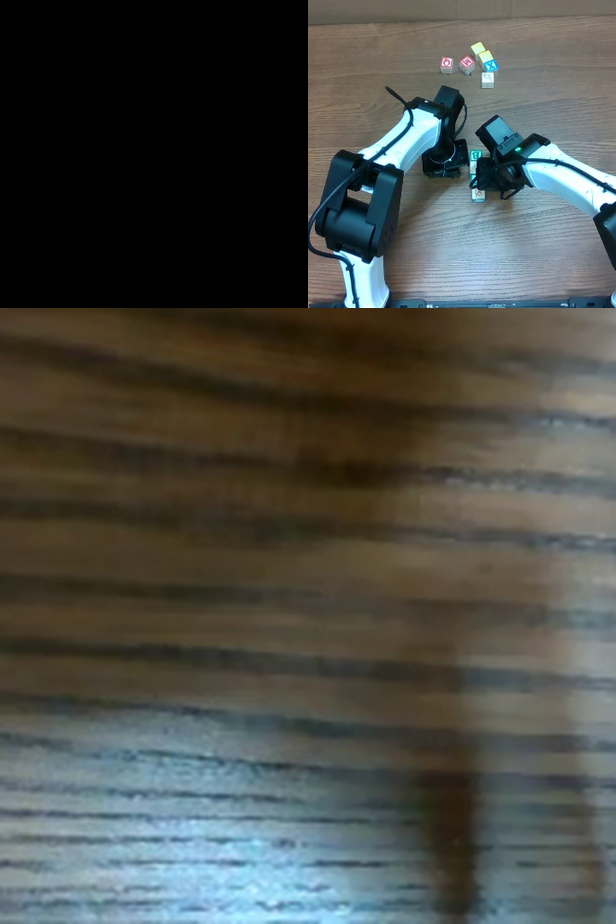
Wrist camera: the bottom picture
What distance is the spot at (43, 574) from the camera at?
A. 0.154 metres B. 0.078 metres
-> B
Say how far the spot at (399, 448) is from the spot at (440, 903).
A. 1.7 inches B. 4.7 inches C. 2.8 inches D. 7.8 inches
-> A
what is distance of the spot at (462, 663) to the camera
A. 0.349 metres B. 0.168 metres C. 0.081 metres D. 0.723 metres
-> C
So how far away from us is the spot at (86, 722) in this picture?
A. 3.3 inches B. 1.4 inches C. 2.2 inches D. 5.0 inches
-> A
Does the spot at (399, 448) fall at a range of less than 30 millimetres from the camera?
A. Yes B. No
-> B
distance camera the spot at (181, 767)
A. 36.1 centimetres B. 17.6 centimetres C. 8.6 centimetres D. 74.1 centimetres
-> C
